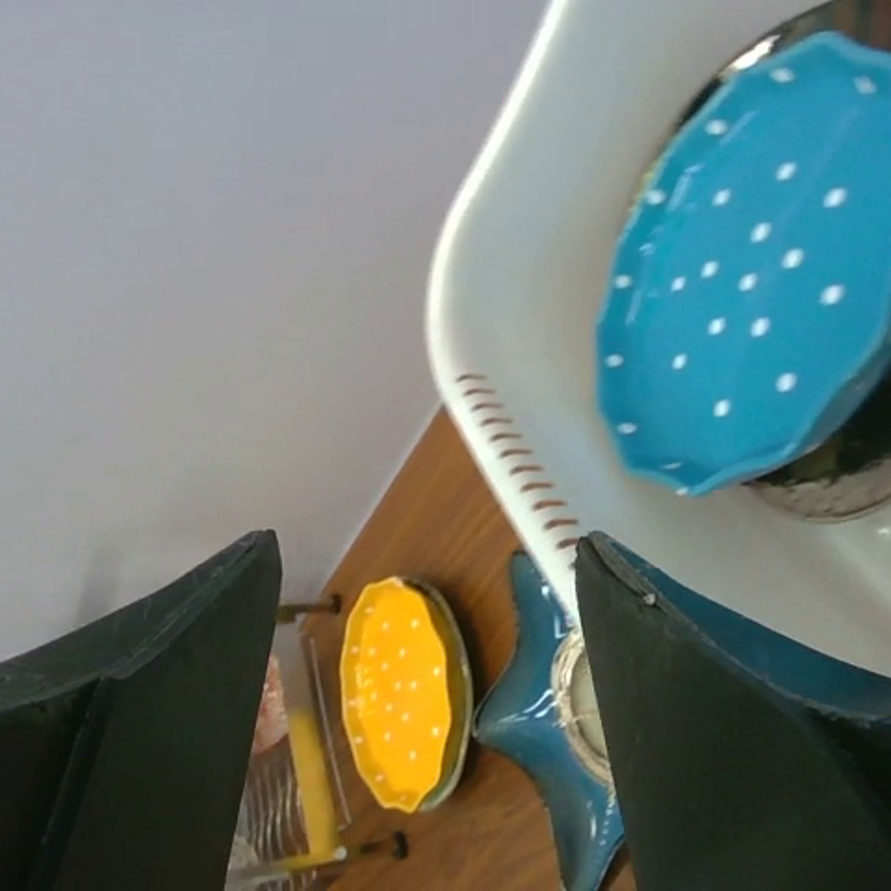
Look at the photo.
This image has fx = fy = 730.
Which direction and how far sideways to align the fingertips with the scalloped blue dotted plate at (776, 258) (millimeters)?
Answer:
right by 147
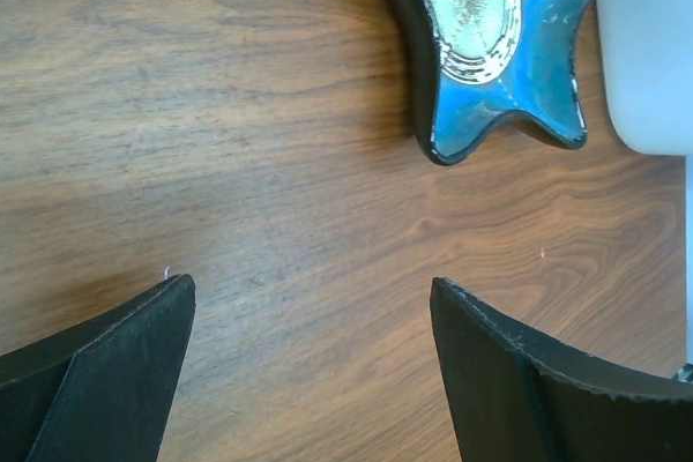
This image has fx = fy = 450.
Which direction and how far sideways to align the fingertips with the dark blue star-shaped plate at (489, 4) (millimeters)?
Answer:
right by 108
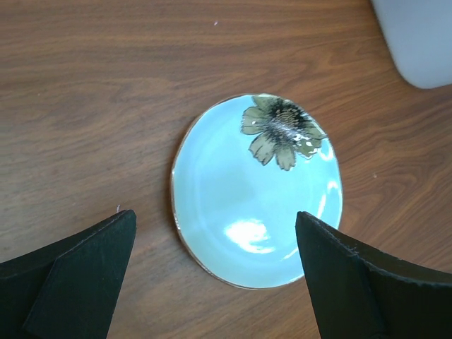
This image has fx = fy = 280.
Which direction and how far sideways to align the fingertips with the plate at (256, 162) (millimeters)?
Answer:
right by 37
